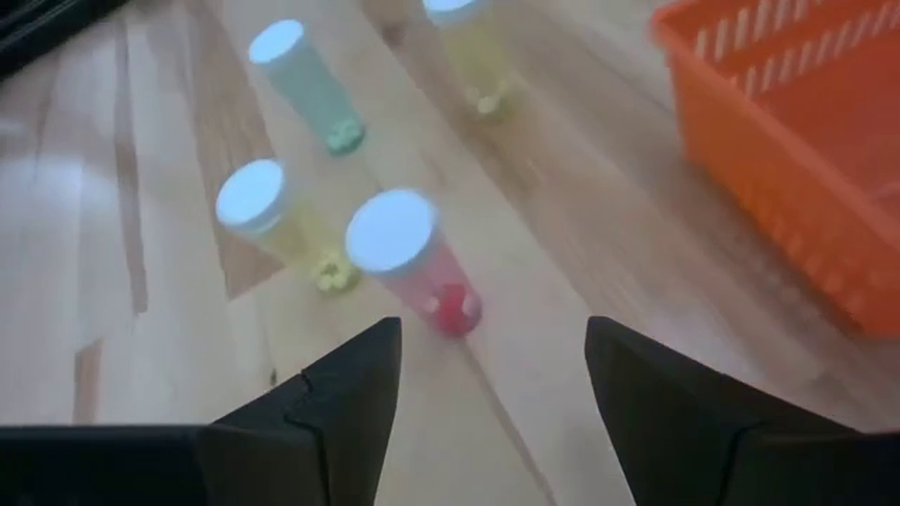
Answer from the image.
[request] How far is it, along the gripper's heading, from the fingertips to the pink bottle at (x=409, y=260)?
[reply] 1.5 cm
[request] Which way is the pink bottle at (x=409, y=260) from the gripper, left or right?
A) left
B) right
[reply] A
